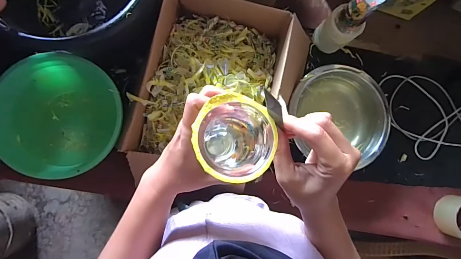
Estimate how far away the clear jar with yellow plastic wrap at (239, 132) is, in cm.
27.9
